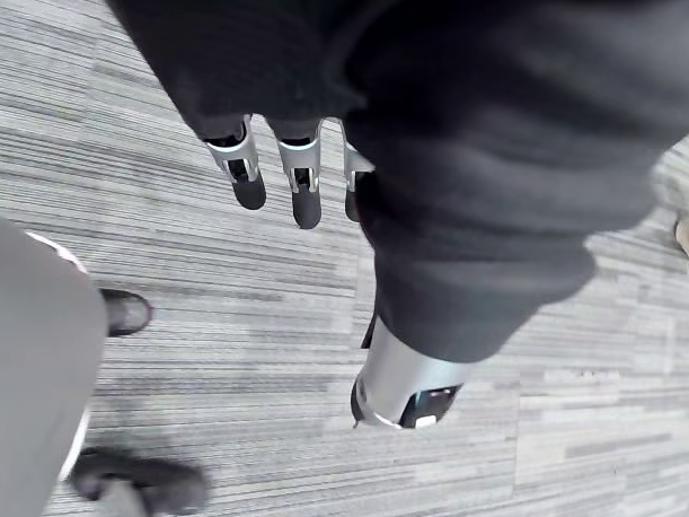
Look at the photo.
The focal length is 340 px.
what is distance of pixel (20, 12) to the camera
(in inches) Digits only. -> 19.0
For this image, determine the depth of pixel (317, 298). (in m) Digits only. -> 0.618
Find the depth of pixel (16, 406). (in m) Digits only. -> 0.095
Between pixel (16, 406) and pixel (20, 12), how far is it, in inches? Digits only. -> 25.9
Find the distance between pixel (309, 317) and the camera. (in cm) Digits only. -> 61.2
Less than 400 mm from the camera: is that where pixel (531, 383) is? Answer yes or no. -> No
